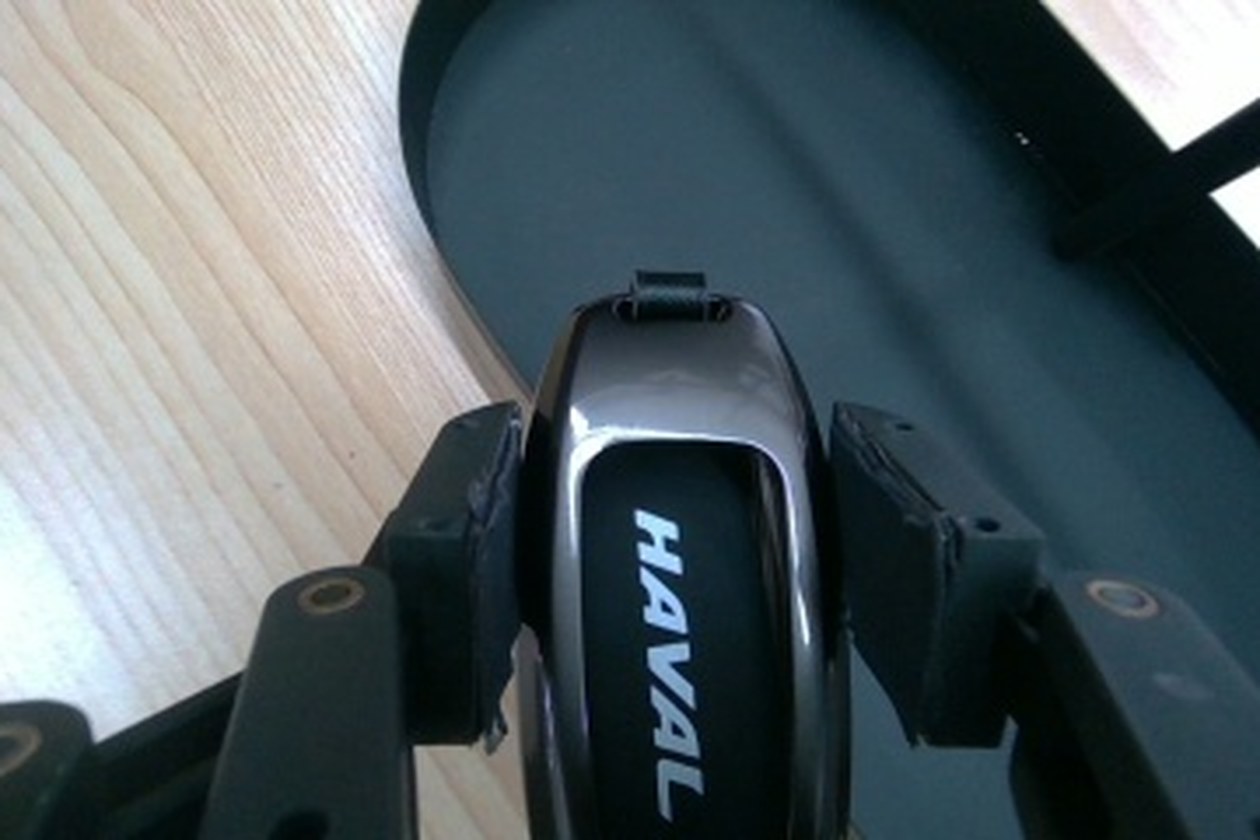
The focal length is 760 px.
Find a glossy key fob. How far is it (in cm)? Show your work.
Pixel: (680, 652)
Endpoints: (523, 554), (820, 554)
Size in pixels = 820 - 523 = 297 px
True size ~ 3.4 cm
Distance from the camera = focal length * true size / size in pixels = 760 * 3.4 / 297 = 8.7 cm
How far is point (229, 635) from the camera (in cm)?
17.2
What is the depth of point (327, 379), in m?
0.184
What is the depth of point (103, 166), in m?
0.189
